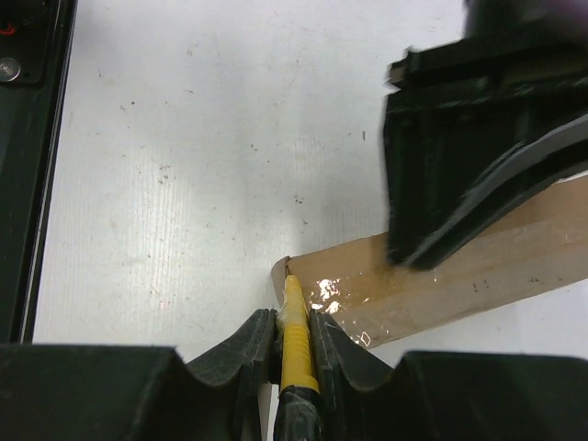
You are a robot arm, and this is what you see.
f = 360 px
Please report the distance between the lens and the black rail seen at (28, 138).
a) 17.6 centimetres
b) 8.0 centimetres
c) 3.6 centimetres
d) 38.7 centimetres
d) 38.7 centimetres
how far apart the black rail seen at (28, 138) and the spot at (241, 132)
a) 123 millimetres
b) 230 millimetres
b) 230 millimetres
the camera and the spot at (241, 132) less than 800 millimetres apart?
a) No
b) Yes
b) Yes
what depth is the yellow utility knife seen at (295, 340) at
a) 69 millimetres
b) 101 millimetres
b) 101 millimetres
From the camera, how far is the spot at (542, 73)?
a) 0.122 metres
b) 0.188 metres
a) 0.122 metres
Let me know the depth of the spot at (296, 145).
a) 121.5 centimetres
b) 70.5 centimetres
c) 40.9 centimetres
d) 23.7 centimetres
c) 40.9 centimetres
